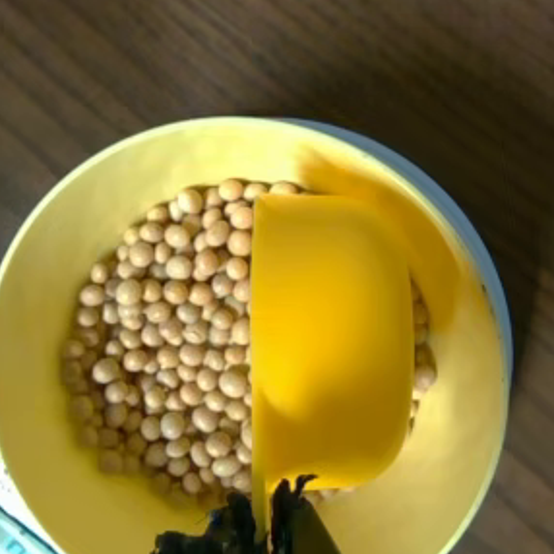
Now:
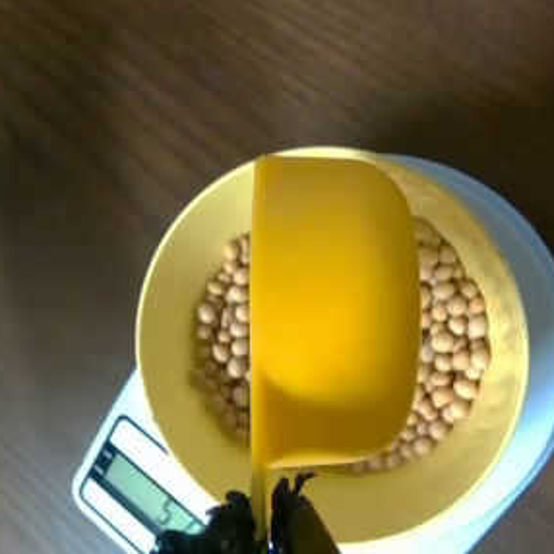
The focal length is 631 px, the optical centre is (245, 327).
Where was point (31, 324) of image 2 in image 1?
out of view
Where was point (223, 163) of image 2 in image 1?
[95, 112]
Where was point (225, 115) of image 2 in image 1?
[98, 49]
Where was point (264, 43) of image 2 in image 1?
out of view
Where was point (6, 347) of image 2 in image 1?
out of view
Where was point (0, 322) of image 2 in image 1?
out of view
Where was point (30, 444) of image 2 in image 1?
out of view
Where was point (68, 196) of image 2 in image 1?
out of view
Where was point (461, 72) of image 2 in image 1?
[394, 25]
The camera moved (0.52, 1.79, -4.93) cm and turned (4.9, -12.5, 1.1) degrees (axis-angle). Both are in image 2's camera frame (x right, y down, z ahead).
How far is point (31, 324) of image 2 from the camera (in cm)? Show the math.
In image 1: out of view, so can't triangulate
Depth: about 32.3 cm
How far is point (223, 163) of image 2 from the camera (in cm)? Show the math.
In image 1: (95, 112)
Lens distortion: small
With the camera's turn undone = (95, 112) rotated by (-4.9, 12.5, -1.1) degrees = (234, 177)
Parallax in y = 177 - 163 = 14 px
Pixels from centre = 177 - 327 = -150 px
Depth = (focal length * move down - pixels from centre * move ahead) / parallax = (631 * 1.79 - (-150) * (-4.93)) / 14 = (1129.49 - 739.5) / 14 = 389.99 / 14 = 27.9 cm
